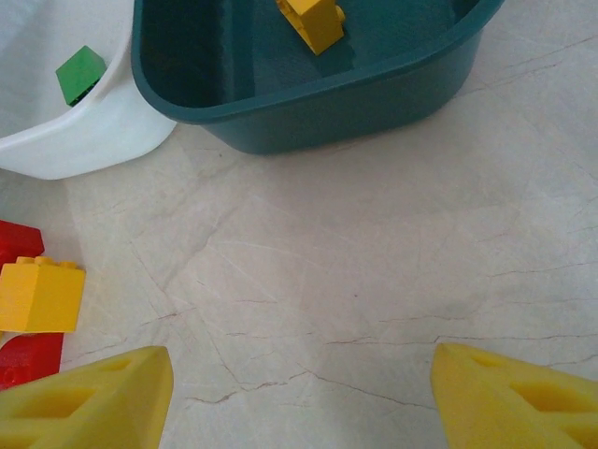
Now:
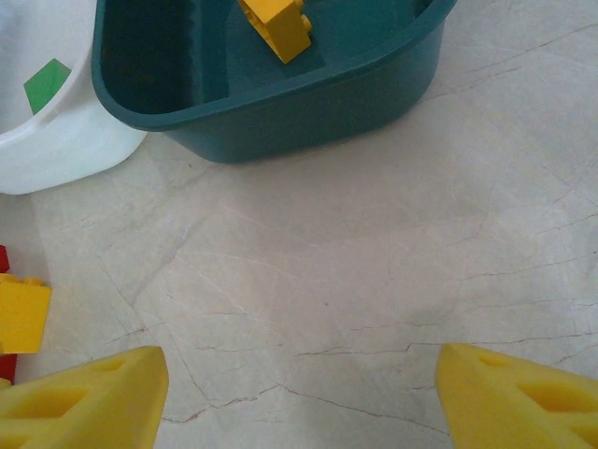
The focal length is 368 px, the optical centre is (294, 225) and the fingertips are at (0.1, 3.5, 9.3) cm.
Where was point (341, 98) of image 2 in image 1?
[375, 96]
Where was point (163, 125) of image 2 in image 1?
[201, 119]
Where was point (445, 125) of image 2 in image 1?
[479, 122]
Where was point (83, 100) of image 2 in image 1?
[121, 92]
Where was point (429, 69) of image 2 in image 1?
[466, 66]
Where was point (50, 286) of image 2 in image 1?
[84, 269]
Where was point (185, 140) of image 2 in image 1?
[218, 132]
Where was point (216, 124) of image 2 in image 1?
[250, 119]
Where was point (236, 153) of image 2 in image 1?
[268, 146]
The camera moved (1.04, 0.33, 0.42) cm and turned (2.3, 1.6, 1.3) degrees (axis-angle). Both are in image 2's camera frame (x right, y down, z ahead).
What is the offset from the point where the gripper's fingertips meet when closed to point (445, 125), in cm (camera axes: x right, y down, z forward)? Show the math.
Same point in image 1: (479, 122)
Lens distortion: small
With the camera's turn undone = (479, 122) rotated by (-2.3, -1.6, -1.3) degrees = (462, 135)
Parallax in x = 462 − 445 = 17 px
Pixels from centre = 462 − 294 = 168 px
Depth = (focal length × move right − pixels from centre × move ahead) / parallax = (368 × 1.04 − 168 × 0.42) / 17 = (382.72 − 70.56) / 17 = 312.16 / 17 = 18.4 cm
Right of the camera = (x − centre x) × depth / focal length = (445 − 294) × 18.4 / 368 = 7.5 cm
Down from the camera = (y − centre y) × depth / focal length = (125 − 225) × 18.4 / 368 = -5.0 cm
From the fingertips = (right, down, depth) − fingertips = (7.5, -5.0, 18.4) − (0.1, 3.5, 9.3) = (7.4, -8.5, 9.1) cm
Would closing now pinch that exact spot? no
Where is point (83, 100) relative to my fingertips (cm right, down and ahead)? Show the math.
Same point in image 1: (121, 92)
Lens distortion: small
With the camera's turn undone = (121, 92) rotated by (-2.3, -1.6, -1.3) degrees = (108, 111)
Parallax in x = 108 − 83 = 25 px
Pixels from centre = 108 − 294 = -186 px
Depth = (focal length × move right − pixels from centre × move ahead) / parallax = (368 × 1.04 − (-186) × 0.42) / 25 = (382.72 − (-78.12)) / 25 = 460.84 / 25 = 18.4 cm
Right of the camera ≈ -10.7 cm
Down from the camera ≈ -6.3 cm
From the fingertips = (right, down, depth) − fingertips = (-10.7, -6.3, 18.4) − (0.1, 3.5, 9.3) = (-10.8, -9.8, 9.1) cm
Would closing now pinch that exact spot? no
